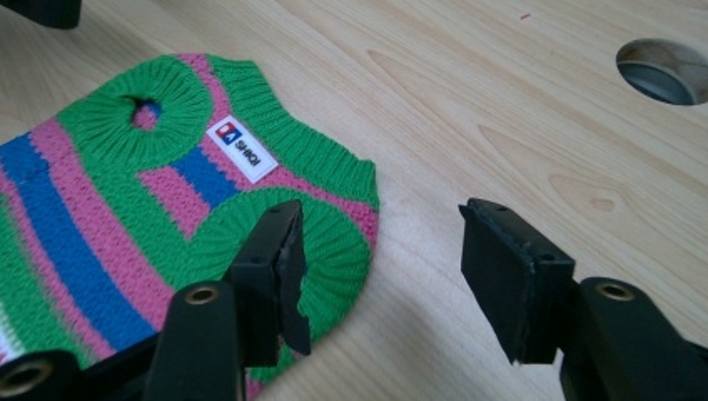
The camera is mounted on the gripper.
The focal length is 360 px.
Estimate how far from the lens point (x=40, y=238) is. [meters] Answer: 0.148
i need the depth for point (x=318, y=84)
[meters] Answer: 0.193
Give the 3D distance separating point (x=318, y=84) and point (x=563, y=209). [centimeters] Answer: 13.3
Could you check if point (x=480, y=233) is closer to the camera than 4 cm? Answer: No.
